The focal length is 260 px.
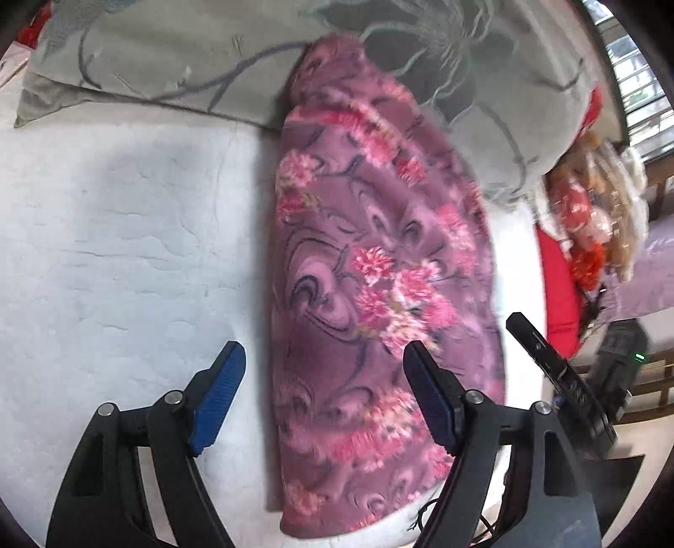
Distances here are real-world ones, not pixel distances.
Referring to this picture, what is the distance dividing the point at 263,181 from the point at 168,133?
0.08 meters

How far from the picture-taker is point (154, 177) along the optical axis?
0.12 metres

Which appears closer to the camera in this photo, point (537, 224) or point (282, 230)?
point (282, 230)

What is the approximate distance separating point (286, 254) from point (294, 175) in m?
0.05

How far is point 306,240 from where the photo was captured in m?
0.13

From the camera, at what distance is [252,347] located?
136 millimetres

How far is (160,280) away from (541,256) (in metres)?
0.59

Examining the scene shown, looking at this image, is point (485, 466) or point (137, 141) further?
point (137, 141)

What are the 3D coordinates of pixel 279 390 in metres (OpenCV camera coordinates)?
(-0.025, 0.058, 0.123)

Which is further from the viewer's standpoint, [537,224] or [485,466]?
[537,224]

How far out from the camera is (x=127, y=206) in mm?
115

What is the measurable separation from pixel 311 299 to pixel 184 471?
3.60 inches

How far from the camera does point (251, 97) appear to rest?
152mm

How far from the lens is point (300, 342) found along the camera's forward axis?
0.394 feet

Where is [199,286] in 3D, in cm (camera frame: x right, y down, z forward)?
(-7.1, 0.5, 13.1)

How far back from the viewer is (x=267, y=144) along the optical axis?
0.541ft

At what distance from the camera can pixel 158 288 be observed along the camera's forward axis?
12.0 centimetres

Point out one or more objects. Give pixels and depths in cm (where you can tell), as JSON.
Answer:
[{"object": "white bed cover", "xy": [105, 252], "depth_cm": 10.5}, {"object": "grey pillow", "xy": [168, 63]}]
